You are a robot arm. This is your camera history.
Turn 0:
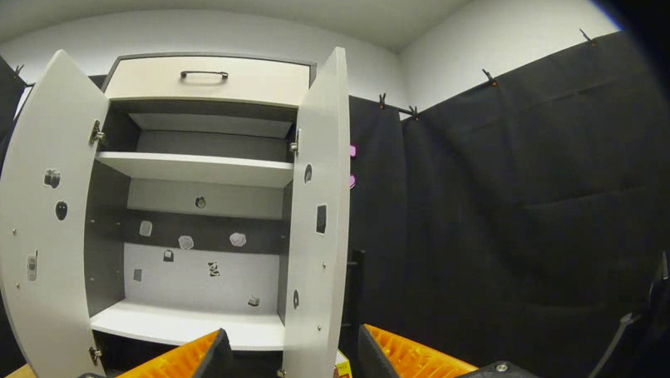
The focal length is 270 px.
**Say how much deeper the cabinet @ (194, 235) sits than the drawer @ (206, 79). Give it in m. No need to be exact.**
approximately 0.15 meters

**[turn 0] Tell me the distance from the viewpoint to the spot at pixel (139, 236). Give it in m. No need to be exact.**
approximately 0.63 meters

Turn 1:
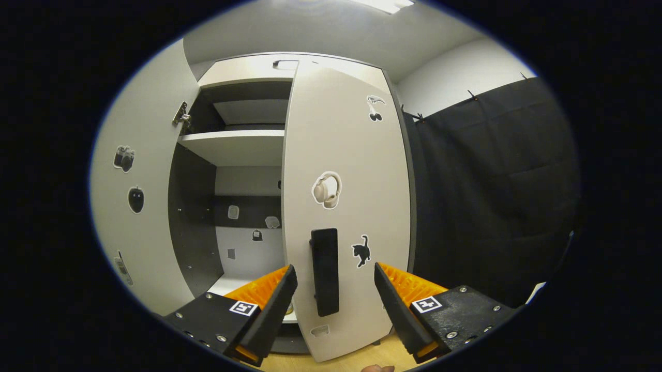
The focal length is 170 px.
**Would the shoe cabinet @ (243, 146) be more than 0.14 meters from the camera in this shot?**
yes

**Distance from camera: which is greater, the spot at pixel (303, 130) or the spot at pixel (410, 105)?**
the spot at pixel (410, 105)

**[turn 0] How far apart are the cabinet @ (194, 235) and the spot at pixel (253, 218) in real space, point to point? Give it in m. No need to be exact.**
approximately 0.20 meters

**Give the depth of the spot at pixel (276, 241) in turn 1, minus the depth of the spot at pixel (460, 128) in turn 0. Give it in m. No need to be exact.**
-0.58 meters

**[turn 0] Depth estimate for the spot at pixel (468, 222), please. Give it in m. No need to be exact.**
approximately 1.00 meters

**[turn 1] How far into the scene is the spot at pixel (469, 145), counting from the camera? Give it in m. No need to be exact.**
approximately 0.78 meters

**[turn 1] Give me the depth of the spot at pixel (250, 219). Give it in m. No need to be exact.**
approximately 0.53 meters

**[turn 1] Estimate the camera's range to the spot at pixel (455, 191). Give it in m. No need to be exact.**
approximately 0.88 meters

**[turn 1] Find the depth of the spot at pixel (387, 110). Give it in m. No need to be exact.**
approximately 0.31 meters

